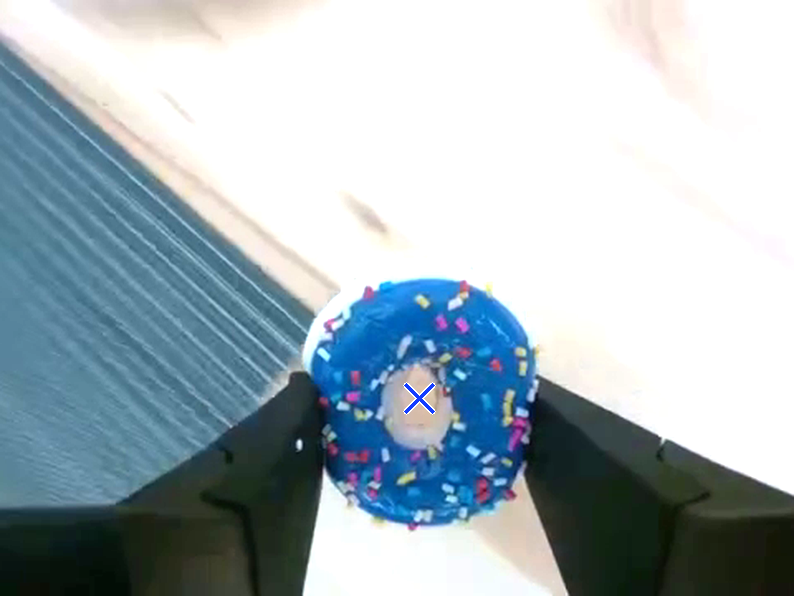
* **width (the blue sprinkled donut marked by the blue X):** 3.8 centimeters
